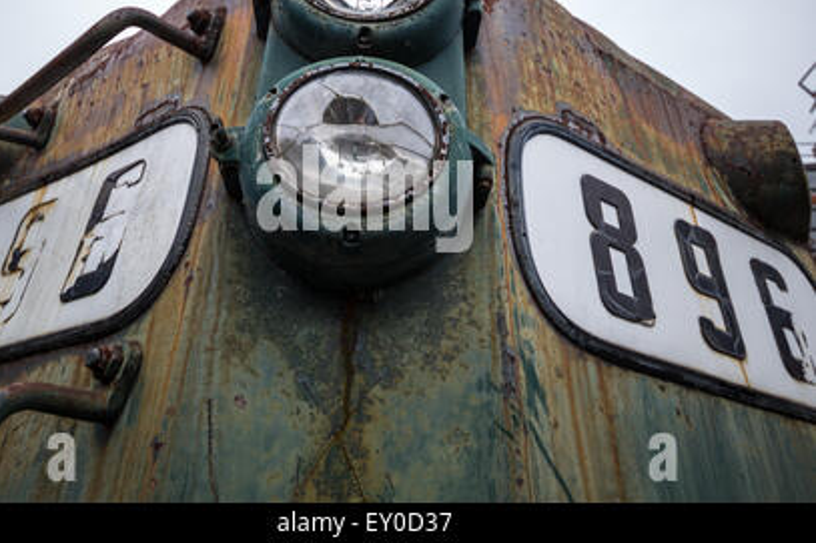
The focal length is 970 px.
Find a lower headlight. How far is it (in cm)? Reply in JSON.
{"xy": [355, 171], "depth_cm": 110.0}
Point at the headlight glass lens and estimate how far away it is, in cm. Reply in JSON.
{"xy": [355, 139], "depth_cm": 111.9}
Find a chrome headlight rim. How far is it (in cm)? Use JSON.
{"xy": [377, 69], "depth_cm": 117.9}
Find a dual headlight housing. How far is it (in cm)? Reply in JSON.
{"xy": [361, 105], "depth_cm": 114.8}
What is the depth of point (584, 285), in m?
1.312
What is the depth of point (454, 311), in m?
1.186
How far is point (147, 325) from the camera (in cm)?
123.1
